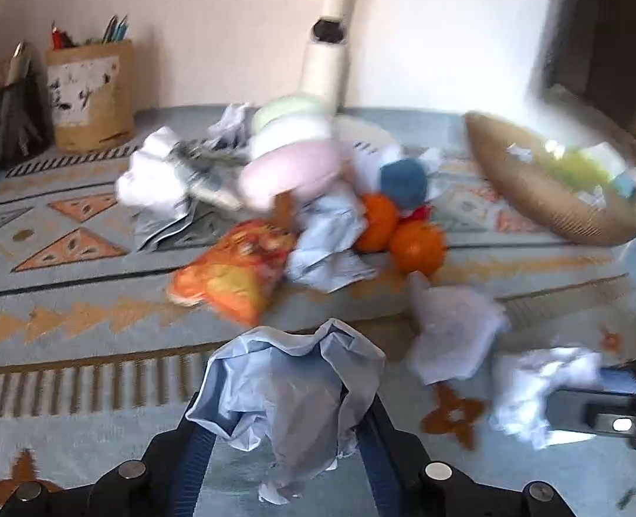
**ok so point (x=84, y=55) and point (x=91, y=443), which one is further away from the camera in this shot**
Point (x=84, y=55).

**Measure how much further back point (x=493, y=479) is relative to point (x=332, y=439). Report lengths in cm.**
About 3.5 centimetres.

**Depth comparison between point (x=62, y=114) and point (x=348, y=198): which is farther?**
Point (x=62, y=114).

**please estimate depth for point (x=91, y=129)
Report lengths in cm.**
About 29.4 centimetres.

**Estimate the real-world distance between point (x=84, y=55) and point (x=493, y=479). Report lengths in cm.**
About 43.2 centimetres.

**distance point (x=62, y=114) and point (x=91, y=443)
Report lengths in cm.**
About 32.0 centimetres.

